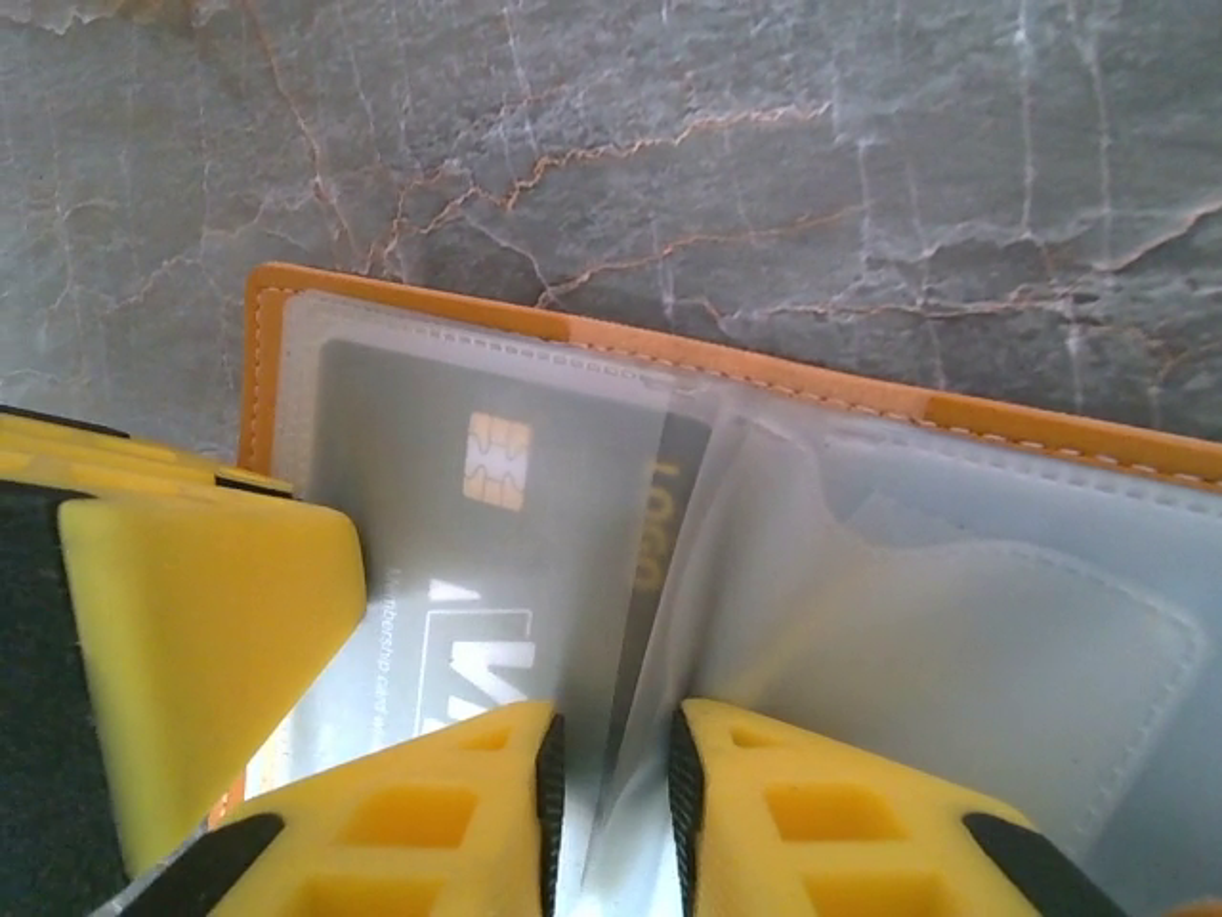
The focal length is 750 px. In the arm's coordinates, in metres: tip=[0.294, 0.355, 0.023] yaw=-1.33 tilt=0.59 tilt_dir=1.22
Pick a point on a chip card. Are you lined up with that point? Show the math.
Chip card: at (487, 516)
Spot straight below the gripper: (621, 733)
Offset right in the picture: about -0.017 m
Offset up in the picture: about 0.027 m
Picture right, in the arm's axes = (cos(yaw), sin(yaw)) = (cos(-1.33), sin(-1.33)) = (0.238, -0.971)
Picture up, in the arm's axes = (-sin(yaw), cos(yaw)) = (0.971, 0.238)
Move = offset right * picture right + offset up * picture up = -0.017 * (0.238, -0.971) + 0.027 * (0.971, 0.238) = (0.022, 0.023) m
Target = tip + move = (0.294, 0.355) + (0.022, 0.023) = (0.316, 0.378) m
Distance to move = sqrt(0.022^2 + 0.023^2) = 0.032 m
Lined up (within 0.02 m)? 0.032 >= 0.02, so no
